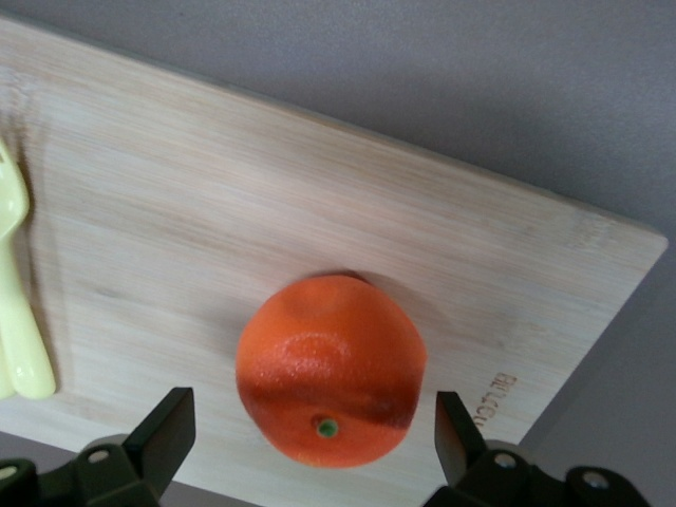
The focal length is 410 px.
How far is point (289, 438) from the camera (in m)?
0.15
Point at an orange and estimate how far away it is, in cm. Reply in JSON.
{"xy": [332, 356], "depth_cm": 13.8}
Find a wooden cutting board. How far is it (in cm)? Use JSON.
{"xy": [188, 195], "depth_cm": 17.0}
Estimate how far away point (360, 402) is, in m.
0.14
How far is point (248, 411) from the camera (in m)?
0.16
